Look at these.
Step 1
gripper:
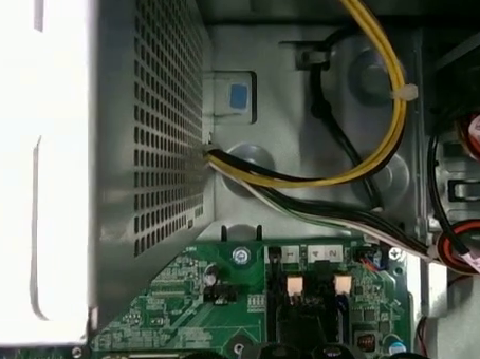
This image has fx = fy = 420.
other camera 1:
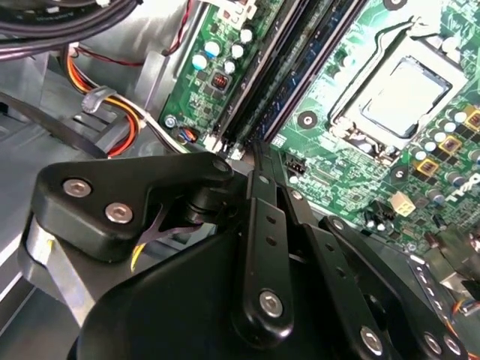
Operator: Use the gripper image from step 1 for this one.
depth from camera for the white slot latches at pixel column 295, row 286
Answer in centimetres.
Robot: about 18.0 cm
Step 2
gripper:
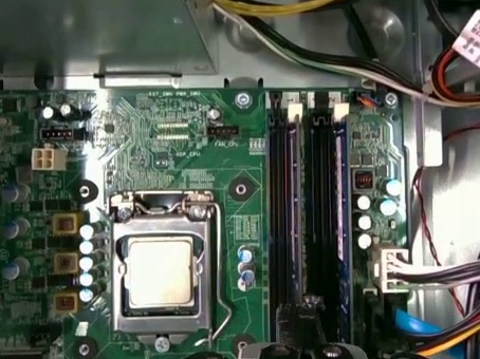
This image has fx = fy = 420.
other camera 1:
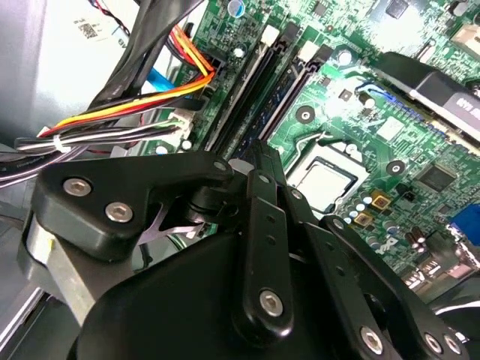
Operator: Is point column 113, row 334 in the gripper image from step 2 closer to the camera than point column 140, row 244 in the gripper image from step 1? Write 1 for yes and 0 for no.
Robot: 0
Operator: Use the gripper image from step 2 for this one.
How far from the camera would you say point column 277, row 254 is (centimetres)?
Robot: about 20.1 cm
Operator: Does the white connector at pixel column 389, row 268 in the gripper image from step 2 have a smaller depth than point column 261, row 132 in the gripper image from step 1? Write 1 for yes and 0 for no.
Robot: 1
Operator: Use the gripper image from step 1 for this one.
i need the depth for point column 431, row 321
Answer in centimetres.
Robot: about 21.0 cm
